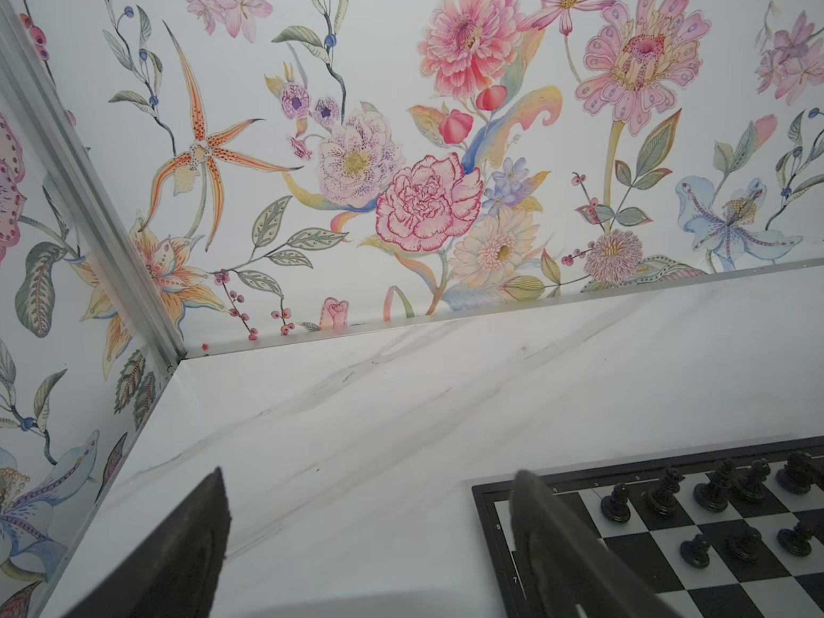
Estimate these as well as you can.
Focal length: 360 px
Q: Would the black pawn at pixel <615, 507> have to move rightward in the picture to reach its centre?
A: no
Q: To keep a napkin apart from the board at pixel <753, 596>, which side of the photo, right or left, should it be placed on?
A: left
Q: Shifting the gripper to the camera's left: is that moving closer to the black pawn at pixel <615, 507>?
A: no
